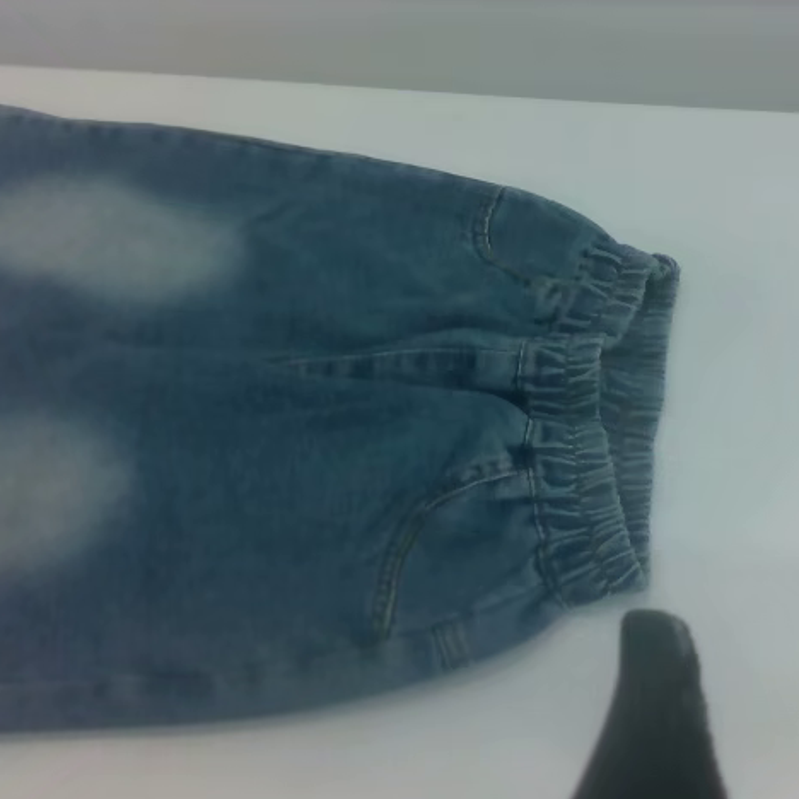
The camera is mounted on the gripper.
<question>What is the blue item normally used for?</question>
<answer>It is worn as clothing on the lower body.</answer>
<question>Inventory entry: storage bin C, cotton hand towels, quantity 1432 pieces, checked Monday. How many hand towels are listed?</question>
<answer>1432 pieces</answer>
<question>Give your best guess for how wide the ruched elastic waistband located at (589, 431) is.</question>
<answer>Just about 6.4 cm.</answer>
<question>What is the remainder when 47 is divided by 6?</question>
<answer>The remainder is 5, since 6 times 7 is 42.</answer>
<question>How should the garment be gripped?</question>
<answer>Pinch a fold of fabric gently</answer>
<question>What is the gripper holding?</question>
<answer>Nothing, as far as can be seen</answer>
